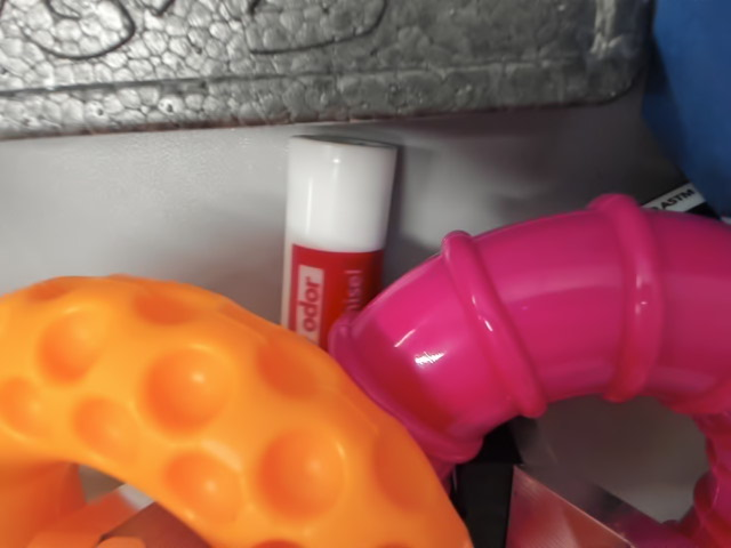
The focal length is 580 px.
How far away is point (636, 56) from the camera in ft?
0.247

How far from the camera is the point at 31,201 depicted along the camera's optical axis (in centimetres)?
10.9

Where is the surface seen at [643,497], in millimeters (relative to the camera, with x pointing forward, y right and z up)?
(129, 59, -49)

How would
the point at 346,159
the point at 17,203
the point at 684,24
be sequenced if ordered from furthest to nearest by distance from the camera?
1. the point at 17,203
2. the point at 346,159
3. the point at 684,24

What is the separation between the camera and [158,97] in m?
0.079

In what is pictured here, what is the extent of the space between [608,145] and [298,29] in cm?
6.1

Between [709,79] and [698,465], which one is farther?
[698,465]

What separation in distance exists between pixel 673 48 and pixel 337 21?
0.042m

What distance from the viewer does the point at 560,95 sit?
0.249 feet

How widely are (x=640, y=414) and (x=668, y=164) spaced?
0.052 metres

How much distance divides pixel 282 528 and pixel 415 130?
0.236 ft

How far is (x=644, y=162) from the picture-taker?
0.351 ft

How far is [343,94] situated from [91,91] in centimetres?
3.4

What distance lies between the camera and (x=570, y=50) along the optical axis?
7.6 cm

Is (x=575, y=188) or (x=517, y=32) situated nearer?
(x=517, y=32)

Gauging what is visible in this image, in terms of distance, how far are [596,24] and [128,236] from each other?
0.288 ft

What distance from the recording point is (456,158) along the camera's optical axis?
0.350 ft

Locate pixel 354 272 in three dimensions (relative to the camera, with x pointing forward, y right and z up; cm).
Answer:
(9.5, -0.3, 0.1)

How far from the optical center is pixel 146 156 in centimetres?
10.7

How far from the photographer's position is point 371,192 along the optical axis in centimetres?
9.2

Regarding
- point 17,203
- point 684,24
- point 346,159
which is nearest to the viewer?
point 684,24

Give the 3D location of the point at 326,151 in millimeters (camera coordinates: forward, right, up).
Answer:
(89, -8, 19)

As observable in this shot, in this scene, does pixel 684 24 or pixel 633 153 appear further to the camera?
pixel 633 153
